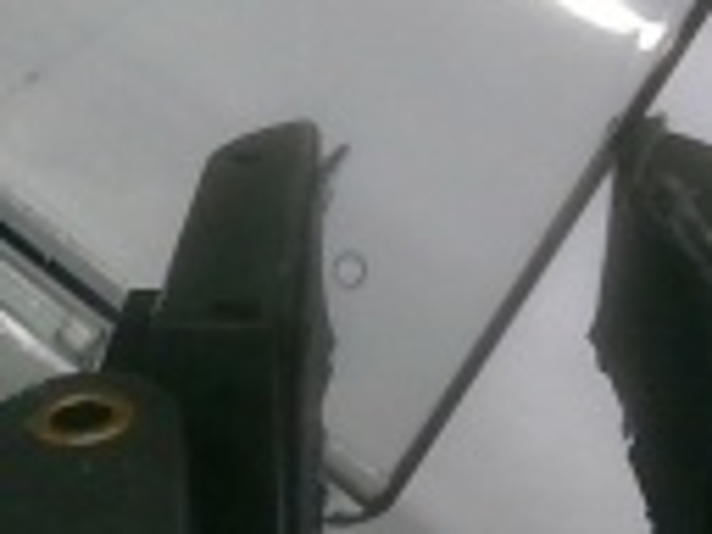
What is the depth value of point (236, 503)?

Roughly 7.7 cm.

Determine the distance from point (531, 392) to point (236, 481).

Roughly 10.1 cm.

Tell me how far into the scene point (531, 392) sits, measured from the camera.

Roughly 17.2 cm.

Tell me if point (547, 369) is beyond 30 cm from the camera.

No.

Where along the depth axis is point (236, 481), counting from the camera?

Roughly 7.6 cm.

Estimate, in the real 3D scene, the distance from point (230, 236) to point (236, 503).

Roughly 1.9 cm.

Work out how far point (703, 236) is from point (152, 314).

Roughly 3.8 cm.

